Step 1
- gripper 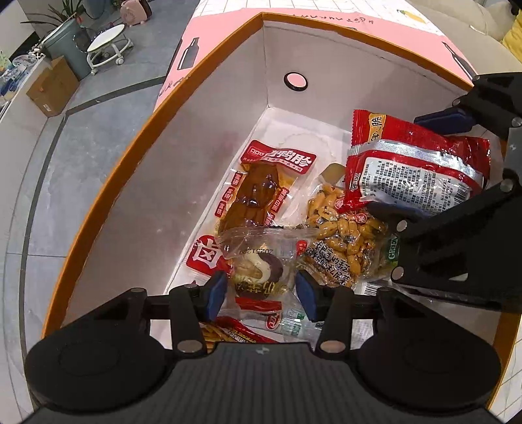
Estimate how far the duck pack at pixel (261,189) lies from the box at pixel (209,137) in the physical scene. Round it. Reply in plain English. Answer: Just about 6cm.
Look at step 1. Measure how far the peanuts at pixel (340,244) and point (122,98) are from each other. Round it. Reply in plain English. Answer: approx 111cm
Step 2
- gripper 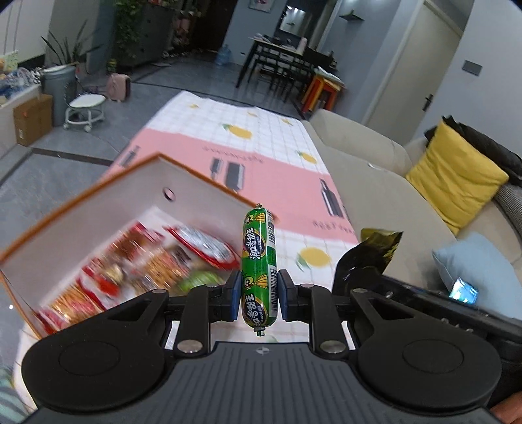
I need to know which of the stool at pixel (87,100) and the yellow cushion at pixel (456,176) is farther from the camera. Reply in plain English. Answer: The stool is the more distant one.
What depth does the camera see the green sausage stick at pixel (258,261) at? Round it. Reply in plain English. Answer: About 15cm from the camera.
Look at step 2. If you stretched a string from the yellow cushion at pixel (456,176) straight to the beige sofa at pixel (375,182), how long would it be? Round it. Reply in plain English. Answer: It comes to 44cm.
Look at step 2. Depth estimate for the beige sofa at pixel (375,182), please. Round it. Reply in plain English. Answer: It's about 85cm away.
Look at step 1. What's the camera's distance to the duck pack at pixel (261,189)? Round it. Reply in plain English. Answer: Roughly 20cm from the viewpoint.
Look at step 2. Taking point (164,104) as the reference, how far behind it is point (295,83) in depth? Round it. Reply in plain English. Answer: The gap is 180cm.
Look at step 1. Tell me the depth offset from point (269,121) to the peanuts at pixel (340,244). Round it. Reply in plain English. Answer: Estimated -7cm.
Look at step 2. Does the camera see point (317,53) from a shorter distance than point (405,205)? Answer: No
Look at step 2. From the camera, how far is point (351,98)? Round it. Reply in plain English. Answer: Its depth is about 237cm.
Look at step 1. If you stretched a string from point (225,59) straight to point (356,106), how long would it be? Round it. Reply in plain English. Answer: Best guess: 13cm.
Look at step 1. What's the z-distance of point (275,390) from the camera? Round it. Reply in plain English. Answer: Somewhere near 5cm.
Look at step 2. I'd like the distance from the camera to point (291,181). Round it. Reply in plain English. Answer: The depth is 64cm.
